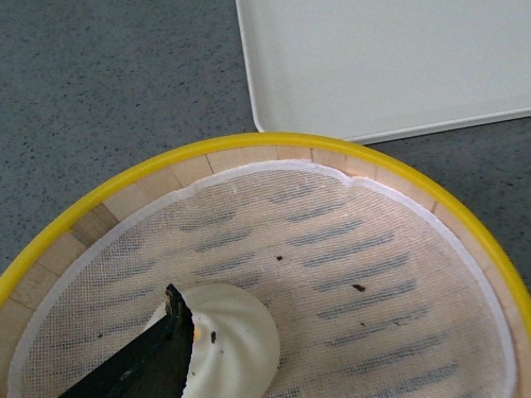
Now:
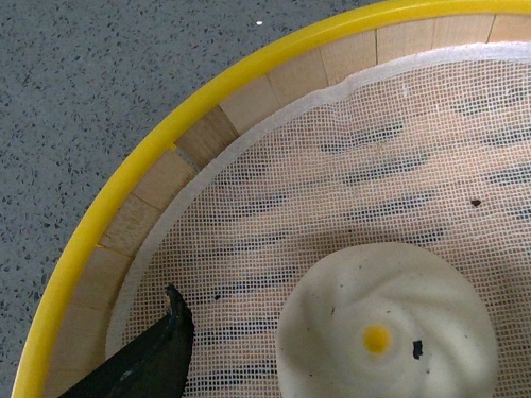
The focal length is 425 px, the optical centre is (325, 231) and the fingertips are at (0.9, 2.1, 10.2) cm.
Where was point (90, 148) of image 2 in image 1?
[2, 238]
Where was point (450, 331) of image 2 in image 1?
[237, 328]
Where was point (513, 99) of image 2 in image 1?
[302, 192]
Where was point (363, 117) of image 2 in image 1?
[208, 207]
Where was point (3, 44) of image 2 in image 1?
out of view
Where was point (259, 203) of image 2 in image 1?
[135, 268]
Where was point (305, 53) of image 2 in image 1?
[160, 169]
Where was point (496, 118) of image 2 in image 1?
[293, 204]
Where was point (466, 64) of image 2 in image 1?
[270, 172]
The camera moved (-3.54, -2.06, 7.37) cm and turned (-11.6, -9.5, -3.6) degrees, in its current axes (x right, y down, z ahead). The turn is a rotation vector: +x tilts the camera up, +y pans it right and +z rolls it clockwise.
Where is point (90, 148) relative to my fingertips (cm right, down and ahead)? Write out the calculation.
In image 1: (2, 238)
Lens distortion: small, but the shift is too small to rely on once the turn is undone
Depth ≈ 20.2 cm
Right of the camera = (x - centre x) × depth / focal length = (90 - 325) × 20.2 / 425 = -11.2 cm
Down from the camera = (y - centre y) × depth / focal length = (148 - 231) × 20.2 / 425 = -3.9 cm
Offset = (right, down, depth) - fingertips = (-11.2, -3.9, 20.2) - (0.9, 2.1, 10.2) = (-12.1, -6.0, 10.0) cm
Would the fingertips close on that exact spot? no
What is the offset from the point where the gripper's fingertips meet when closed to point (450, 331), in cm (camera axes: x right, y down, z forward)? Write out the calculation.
In image 1: (237, 328)
Lens distortion: small
With the camera's turn undone = (237, 328) rotated by (11.6, 9.5, 3.6) degrees = (307, 236)
Parallax in x = 307 - 450 = -143 px
Pixels from centre = 307 - 325 = -18 px
Depth = (focal length × move right - pixels from centre × move ahead) / parallax = (425 × (-3.54) - (-18) × 7.37) / (-143) = (-1504.5 - (-132.66)) / (-143) = -1371.84 / (-143) = 9.6 cm
Right of the camera = (x - centre x) × depth / focal length = (450 - 325) × 9.6 / 425 = 2.8 cm
Down from the camera = (y - centre y) × depth / focal length = (331 - 231) × 9.6 / 425 = 2.3 cm
Offset = (right, down, depth) - fingertips = (2.8, 2.3, 9.6) - (0.9, 2.1, 10.2) = (1.9, 0.2, -0.6) cm
Would the fingertips close on that exact spot? yes
